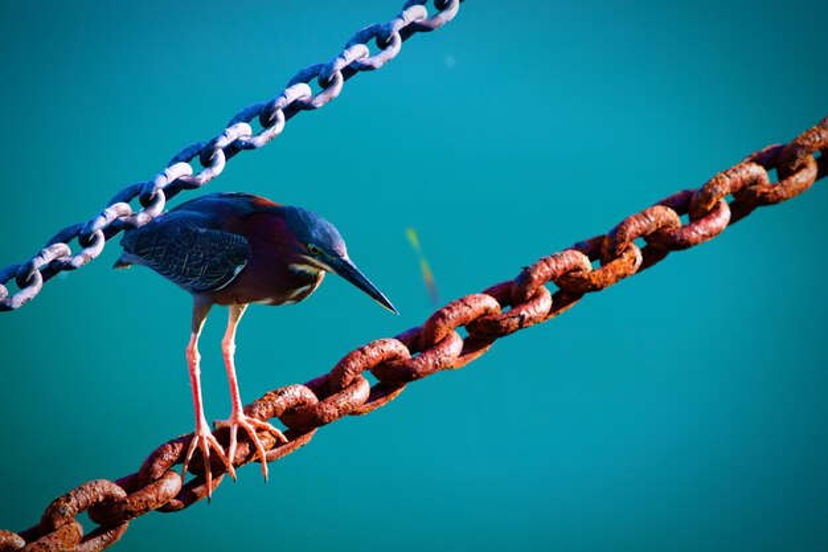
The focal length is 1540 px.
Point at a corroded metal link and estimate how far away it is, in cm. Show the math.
Position in the image: (136, 499)
Edges: (91, 519), (180, 478)
Size in the image = √((180 - 91)² + (519 - 478)²) = 98 px
Physical size ≈ 6.2 cm
Distance = focal length · physical size / size in the image = 1540 · 6.2 / 98 = 97.4 cm
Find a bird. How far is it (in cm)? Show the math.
Position in the image: (237, 279)
Edges: (208, 497), (250, 195)
Size in the image = √((250 - 208)² + (497 - 195)²) = 305 px
Physical size ≈ 22.5 cm
Distance = focal length · physical size / size in the image = 1540 · 22.5 / 305 = 113.6 cm
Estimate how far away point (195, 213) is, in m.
1.155
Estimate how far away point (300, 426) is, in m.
1.027
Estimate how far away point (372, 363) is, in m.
1.017
